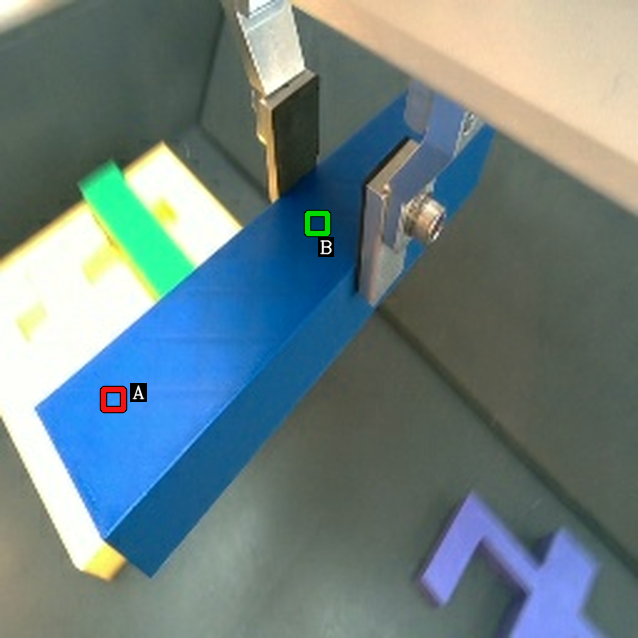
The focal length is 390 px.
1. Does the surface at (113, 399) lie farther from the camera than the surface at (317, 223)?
No
